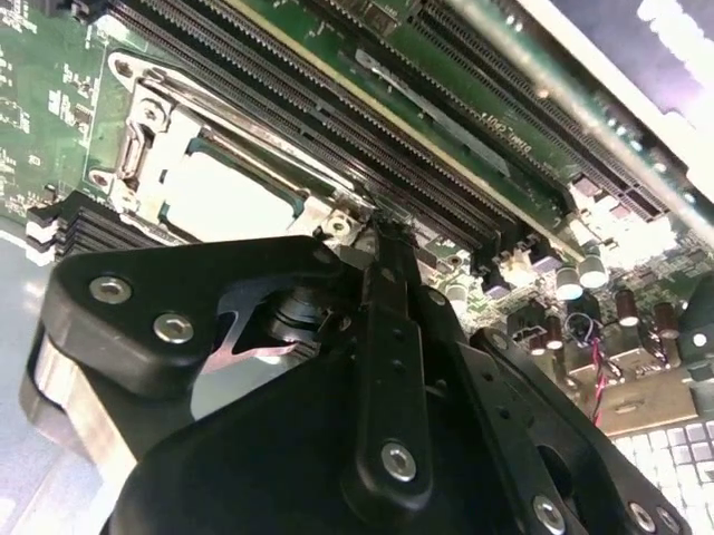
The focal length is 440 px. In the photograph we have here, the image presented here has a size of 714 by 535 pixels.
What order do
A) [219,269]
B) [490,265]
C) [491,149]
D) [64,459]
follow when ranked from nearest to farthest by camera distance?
1. [219,269]
2. [491,149]
3. [490,265]
4. [64,459]

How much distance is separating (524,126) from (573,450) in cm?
8.3

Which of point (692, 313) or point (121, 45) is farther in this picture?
point (692, 313)

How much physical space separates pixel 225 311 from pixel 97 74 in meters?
0.100

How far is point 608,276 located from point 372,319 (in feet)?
0.357

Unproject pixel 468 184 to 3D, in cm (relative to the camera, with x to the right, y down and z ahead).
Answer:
(3.5, -2.5, 13.6)

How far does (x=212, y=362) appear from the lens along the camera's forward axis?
91 millimetres

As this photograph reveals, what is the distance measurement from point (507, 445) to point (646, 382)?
5.03 inches

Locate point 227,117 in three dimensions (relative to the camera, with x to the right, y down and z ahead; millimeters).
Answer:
(-39, -45, 135)

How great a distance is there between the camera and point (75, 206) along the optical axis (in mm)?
178

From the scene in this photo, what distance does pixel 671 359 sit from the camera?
0.533ft

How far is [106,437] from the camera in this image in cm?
6.5

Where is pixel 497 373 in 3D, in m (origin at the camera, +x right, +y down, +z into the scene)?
(0.030, 0.023, 0.092)

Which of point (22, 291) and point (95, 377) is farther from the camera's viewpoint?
point (22, 291)

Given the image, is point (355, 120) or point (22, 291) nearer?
point (355, 120)

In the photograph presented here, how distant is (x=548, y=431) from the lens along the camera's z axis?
0.093 metres

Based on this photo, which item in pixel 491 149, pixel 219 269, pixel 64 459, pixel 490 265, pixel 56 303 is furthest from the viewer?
pixel 64 459

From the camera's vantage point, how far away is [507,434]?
7.6 cm

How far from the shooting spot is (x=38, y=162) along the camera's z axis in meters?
0.171

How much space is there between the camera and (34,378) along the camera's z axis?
7.7 cm

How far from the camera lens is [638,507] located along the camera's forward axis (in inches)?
3.01

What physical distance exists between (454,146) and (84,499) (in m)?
0.191

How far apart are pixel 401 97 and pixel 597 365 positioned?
0.118 metres
